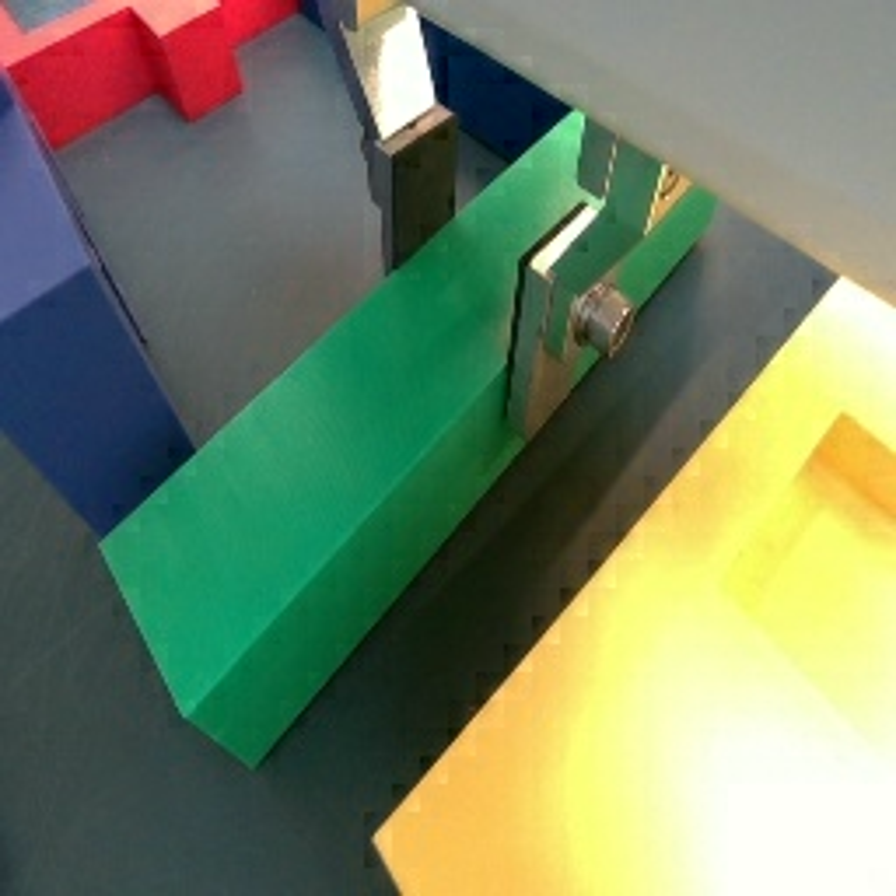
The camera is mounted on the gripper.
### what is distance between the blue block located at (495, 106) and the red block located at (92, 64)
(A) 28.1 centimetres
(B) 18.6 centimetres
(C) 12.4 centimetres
B

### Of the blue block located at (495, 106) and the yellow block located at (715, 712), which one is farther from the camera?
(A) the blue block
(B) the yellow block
A

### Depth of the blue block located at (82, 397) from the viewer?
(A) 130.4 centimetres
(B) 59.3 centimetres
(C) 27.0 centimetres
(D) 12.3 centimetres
D

